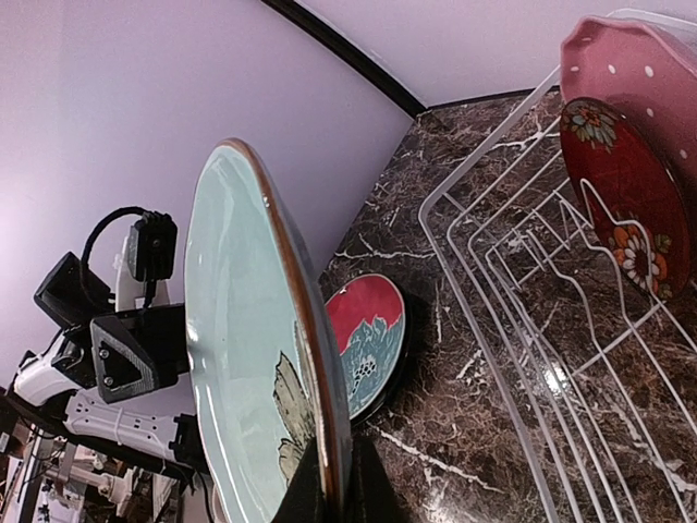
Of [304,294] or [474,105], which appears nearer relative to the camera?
[304,294]

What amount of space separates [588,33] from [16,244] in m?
0.864

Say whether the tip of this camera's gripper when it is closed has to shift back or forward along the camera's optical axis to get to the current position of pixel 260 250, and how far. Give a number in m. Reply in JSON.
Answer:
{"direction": "forward", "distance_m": 0.042}

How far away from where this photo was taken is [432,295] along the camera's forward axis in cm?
45.5

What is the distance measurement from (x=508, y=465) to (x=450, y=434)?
0.245 ft

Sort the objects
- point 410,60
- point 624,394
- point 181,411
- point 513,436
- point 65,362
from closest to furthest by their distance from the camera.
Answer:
point 624,394
point 513,436
point 65,362
point 410,60
point 181,411

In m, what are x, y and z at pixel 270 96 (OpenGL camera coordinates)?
(-0.132, 0.322, -0.668)

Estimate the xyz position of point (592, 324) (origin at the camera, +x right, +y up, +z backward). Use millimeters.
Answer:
(219, -53, -267)

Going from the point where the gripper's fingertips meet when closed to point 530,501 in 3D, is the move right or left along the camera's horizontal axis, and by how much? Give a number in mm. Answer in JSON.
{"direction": "right", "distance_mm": 154}

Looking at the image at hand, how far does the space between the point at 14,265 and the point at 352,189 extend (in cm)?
71.3

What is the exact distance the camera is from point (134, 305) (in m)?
0.291

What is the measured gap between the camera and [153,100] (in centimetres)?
58.5

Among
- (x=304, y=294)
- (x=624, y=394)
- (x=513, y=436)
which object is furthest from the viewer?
(x=513, y=436)

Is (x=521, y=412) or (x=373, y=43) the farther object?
(x=373, y=43)

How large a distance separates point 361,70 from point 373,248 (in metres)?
0.390

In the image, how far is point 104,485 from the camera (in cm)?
103.1

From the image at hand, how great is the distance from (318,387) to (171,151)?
669 mm

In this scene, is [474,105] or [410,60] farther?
[410,60]

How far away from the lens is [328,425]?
6.8 cm

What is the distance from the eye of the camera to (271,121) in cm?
68.0

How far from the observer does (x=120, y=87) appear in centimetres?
55.4

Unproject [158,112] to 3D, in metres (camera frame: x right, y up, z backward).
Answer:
(-0.331, 0.275, -0.595)

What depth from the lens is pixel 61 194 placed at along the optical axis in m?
0.551

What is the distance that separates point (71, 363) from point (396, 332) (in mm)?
379

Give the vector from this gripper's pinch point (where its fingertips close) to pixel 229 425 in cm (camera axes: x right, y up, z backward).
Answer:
(-5.9, -3.5, -8.8)

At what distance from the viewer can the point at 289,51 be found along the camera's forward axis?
2.168ft

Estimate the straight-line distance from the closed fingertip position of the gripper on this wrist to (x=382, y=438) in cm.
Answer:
34.3
